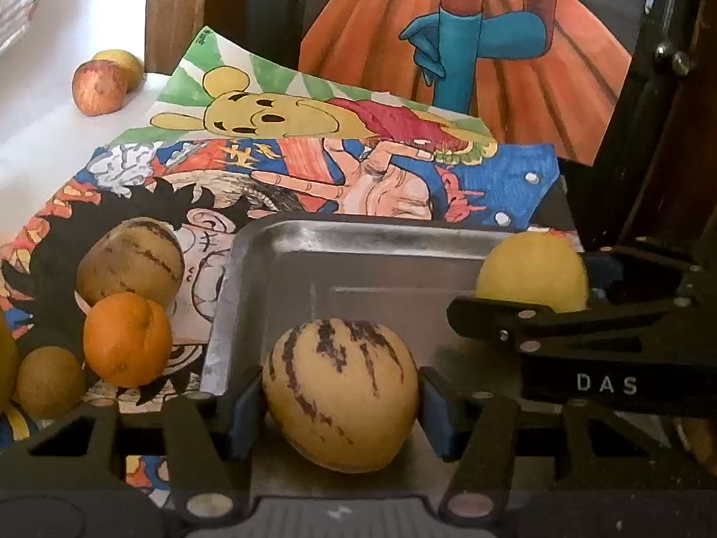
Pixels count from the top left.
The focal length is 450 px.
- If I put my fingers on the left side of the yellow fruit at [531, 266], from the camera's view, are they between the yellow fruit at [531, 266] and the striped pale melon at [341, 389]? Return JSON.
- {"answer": "yes"}
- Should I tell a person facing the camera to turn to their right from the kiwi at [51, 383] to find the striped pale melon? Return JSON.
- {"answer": "no"}
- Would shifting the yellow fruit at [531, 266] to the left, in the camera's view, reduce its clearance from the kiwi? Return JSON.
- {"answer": "yes"}
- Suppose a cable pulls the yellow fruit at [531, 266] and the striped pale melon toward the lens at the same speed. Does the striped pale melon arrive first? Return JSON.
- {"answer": "yes"}
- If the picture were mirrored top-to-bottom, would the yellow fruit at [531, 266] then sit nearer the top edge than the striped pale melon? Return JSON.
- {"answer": "no"}
